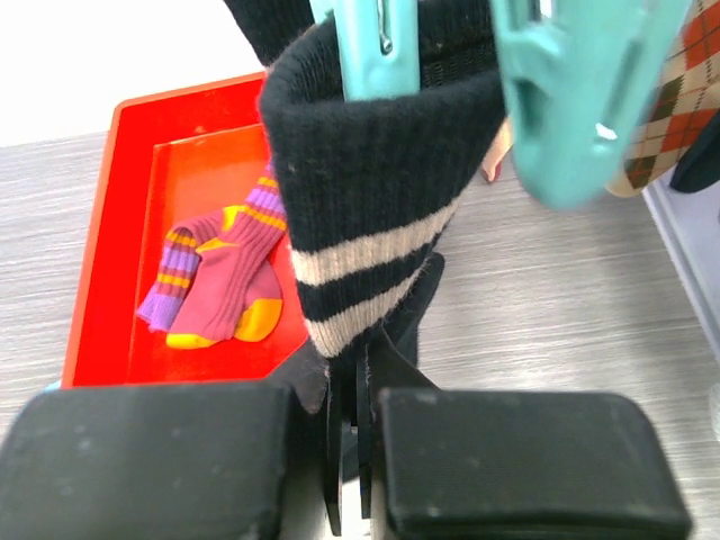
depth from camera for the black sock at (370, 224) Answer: Maybe 7.6 centimetres.
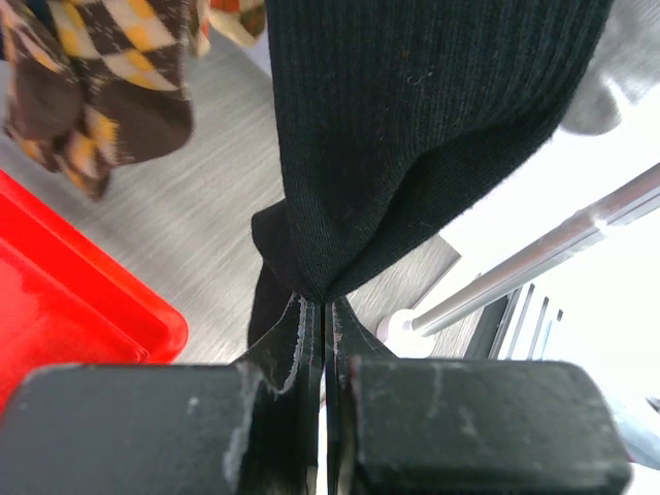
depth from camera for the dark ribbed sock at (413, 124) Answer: Maybe 8.9 centimetres.
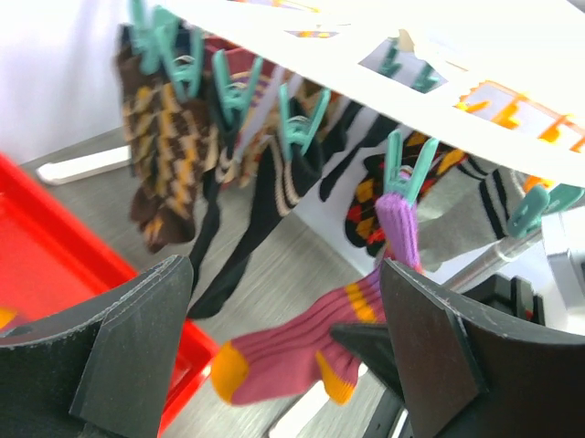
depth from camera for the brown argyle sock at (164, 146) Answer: Maybe 32.5 centimetres.
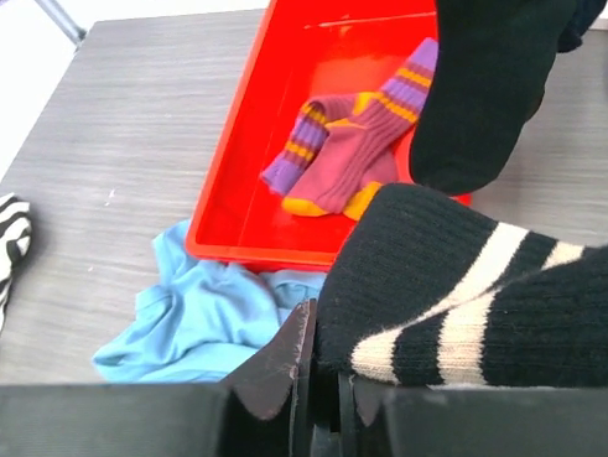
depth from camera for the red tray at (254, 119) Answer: Maybe 63.3 centimetres.
